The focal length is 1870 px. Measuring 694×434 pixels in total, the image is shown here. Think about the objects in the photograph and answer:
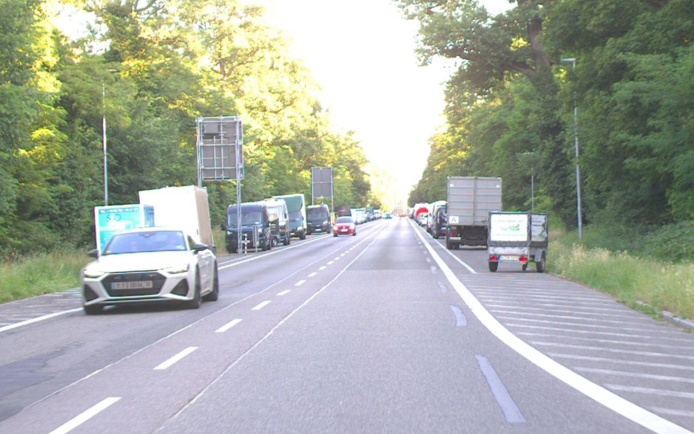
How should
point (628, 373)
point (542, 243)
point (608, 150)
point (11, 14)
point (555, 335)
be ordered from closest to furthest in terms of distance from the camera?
point (628, 373) < point (555, 335) < point (542, 243) < point (11, 14) < point (608, 150)

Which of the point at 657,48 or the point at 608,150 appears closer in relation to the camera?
the point at 657,48

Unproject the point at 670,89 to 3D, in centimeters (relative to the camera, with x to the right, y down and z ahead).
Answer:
(1020, -401, 5858)

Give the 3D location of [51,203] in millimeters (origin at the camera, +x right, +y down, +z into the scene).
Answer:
(-10981, -514, 69833)

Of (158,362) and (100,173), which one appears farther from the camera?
(100,173)

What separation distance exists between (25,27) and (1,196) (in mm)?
5560

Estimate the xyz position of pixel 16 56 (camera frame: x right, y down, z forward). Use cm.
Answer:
(-1066, -513, 6073)

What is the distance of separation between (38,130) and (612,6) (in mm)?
20235

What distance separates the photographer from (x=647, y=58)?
58378 millimetres

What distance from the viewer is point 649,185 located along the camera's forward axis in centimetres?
7324

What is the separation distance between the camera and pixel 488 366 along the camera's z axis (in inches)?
737

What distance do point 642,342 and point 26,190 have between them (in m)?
41.5

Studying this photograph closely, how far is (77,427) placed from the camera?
13529mm

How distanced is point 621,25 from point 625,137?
12.9ft

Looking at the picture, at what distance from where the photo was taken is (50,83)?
67.4 metres

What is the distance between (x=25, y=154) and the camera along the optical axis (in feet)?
198

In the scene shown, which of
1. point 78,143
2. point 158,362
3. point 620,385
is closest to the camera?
point 620,385

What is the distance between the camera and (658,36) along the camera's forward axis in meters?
64.0

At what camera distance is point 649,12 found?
68.5 meters

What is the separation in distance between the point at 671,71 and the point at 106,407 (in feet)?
151

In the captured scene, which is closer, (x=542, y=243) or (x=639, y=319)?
(x=639, y=319)

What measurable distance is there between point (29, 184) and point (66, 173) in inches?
257

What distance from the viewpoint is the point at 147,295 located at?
32157 millimetres
